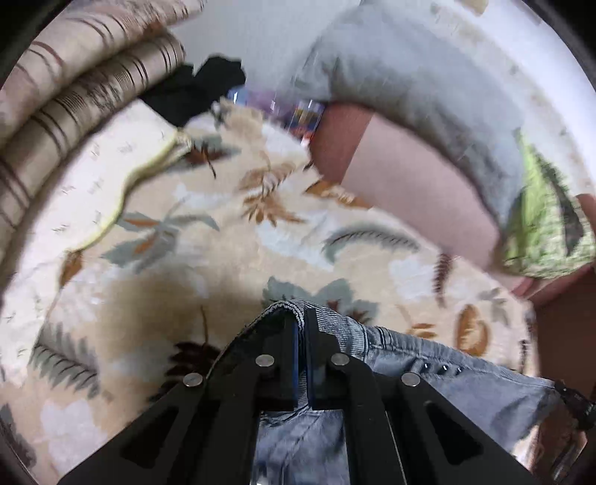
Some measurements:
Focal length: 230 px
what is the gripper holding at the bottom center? It's a piece of blue denim clothing.
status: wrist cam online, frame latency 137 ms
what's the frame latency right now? Frame latency is 137 ms.
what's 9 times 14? 126
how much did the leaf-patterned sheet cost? Can't tell the price from a photo.
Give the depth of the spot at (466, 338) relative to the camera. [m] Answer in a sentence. Looking through the camera, the spot at (466, 338) is about 0.301 meters away.
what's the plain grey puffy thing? looks like a pillow
